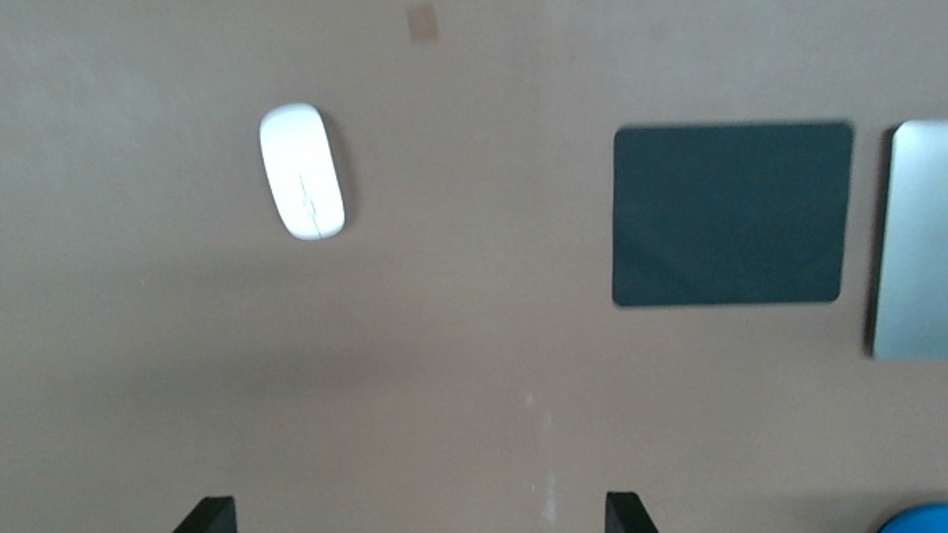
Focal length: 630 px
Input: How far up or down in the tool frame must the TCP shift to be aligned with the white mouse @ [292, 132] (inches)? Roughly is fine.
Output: up by 6 inches
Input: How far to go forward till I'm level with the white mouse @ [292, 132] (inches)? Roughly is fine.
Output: approximately 15 inches
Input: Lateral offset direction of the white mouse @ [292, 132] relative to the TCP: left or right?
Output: left
